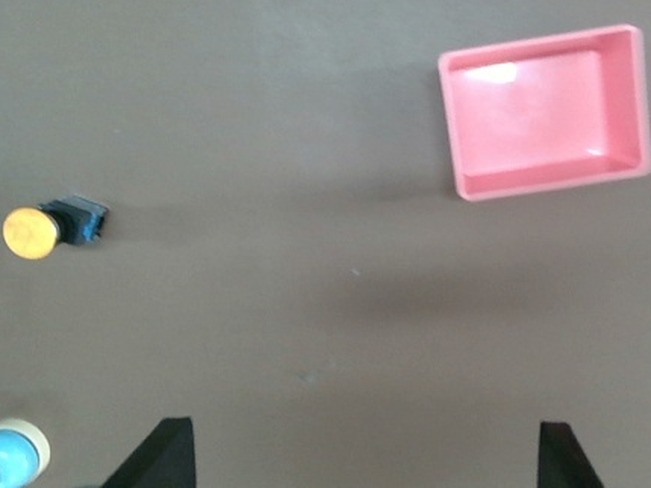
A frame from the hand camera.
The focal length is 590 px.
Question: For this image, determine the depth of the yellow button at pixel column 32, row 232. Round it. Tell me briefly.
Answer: Somewhere near 44 cm.

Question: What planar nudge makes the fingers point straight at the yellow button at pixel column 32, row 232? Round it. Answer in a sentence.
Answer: You'd go 27 cm to the left and 2 cm up.

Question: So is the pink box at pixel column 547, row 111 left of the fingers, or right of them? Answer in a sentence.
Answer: I'm going with right.

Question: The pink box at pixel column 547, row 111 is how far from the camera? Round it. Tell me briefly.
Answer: 50 cm or so.

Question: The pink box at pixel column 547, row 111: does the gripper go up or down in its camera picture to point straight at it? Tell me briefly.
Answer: Direction: up.

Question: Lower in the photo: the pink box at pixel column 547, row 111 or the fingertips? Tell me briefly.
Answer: In the photo, the fingertips appear lower than the pink box at pixel column 547, row 111.

